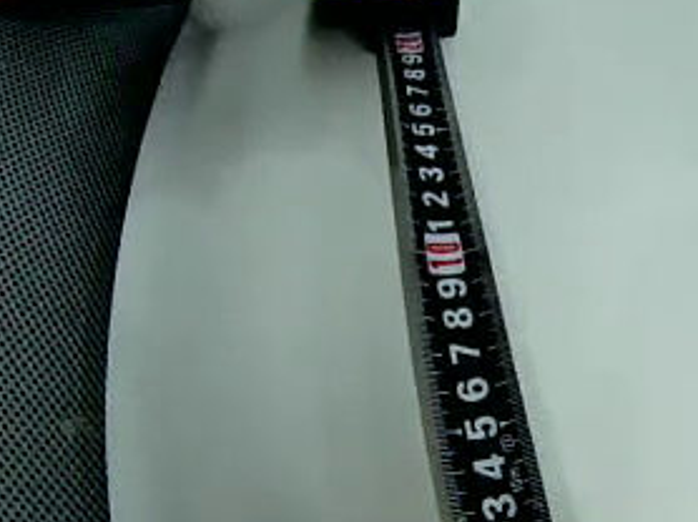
Report the depth value at the surface at x=365, y=171. Tell me briefly.
0.186 metres.
Are the camera and the surface at x=526, y=63 separated by more than 0.34 metres? Write 1 for yes and 0 for no.
0
Depth to the surface at x=116, y=292, please. Tell me briefly.
Around 0.203 metres.
From this vantage point, how far off is the surface at x=295, y=350? Tell me briefly.
About 0.164 metres.
The surface at x=264, y=6 vs the surface at x=242, y=257: is the first one farther from the camera? Write 1 for yes and 0 for no.
1
Camera distance of the surface at x=305, y=202? Tell me briefly.
Looks like 0.189 metres.
